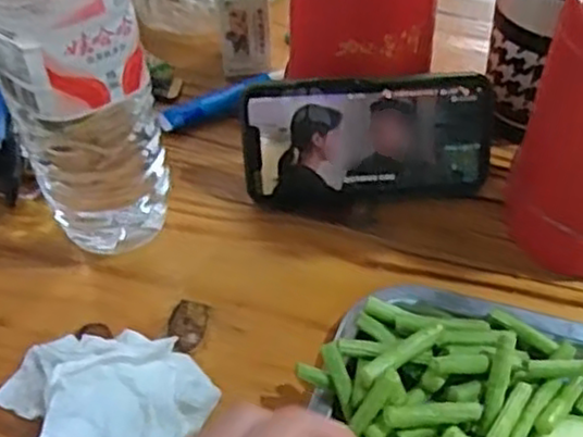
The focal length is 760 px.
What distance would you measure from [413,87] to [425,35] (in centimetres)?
3.2

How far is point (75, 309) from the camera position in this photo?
43.3 centimetres

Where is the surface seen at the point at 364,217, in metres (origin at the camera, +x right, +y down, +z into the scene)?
(0.047, 0.000, 0.467)

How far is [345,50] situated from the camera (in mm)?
436

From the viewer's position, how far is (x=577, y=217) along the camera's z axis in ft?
1.288

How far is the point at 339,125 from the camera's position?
44.5 cm

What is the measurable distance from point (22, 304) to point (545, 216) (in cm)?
29.0

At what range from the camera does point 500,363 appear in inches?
13.91

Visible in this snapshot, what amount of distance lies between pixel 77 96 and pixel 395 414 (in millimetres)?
204

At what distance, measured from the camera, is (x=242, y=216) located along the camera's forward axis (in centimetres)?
46.9

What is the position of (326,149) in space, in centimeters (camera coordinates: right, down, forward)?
(2.3, -4.0, 45.0)

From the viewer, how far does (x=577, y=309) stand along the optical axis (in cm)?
41.0

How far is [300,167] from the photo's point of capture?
456 mm

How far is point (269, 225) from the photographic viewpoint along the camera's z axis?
46.3cm

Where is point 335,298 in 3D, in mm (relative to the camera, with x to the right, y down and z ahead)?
(26, 45, 421)

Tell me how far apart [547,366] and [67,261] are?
27.0cm
